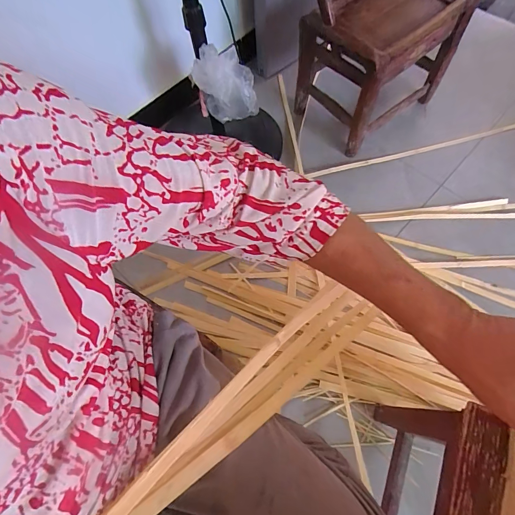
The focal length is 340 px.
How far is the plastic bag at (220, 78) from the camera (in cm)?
85.3
